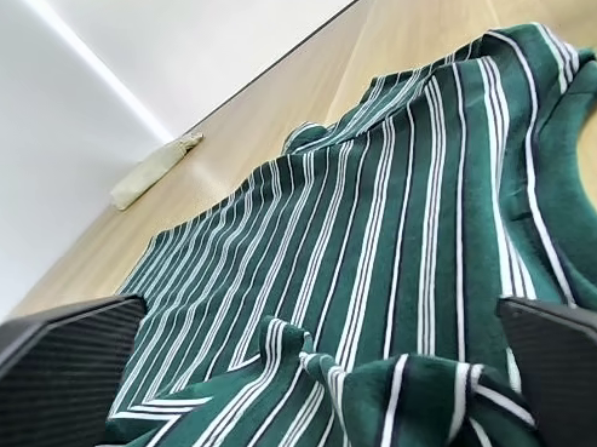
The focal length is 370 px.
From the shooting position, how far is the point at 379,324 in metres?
0.146

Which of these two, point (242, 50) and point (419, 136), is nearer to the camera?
point (419, 136)

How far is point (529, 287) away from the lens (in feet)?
0.375

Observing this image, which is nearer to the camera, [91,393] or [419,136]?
[91,393]

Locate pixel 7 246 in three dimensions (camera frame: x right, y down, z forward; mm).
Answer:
(-531, 44, 693)

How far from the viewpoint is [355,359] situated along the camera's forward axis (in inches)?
5.49

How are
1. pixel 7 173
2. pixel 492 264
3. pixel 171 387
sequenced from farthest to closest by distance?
pixel 7 173 → pixel 171 387 → pixel 492 264

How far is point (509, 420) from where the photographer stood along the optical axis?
0.075 metres

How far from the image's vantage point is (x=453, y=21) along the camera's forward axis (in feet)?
1.208

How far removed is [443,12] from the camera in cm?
40.1

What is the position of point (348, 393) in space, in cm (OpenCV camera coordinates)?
(1.5, 5.1, 10.6)

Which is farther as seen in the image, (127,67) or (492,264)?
(127,67)

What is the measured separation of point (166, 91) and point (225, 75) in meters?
0.163

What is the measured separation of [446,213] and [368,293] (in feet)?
0.165

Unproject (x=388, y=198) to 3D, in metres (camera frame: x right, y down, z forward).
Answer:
(0.051, -0.014, 0.209)

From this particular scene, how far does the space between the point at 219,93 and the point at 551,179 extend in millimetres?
914

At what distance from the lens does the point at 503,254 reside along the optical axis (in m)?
0.128

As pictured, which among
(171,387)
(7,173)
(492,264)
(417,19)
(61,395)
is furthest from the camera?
(7,173)

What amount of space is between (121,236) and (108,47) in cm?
57.5

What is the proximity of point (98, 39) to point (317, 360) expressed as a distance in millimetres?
1017

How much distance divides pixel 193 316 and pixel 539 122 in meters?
0.235

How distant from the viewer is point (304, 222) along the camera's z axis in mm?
255

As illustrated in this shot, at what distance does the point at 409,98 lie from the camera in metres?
0.269
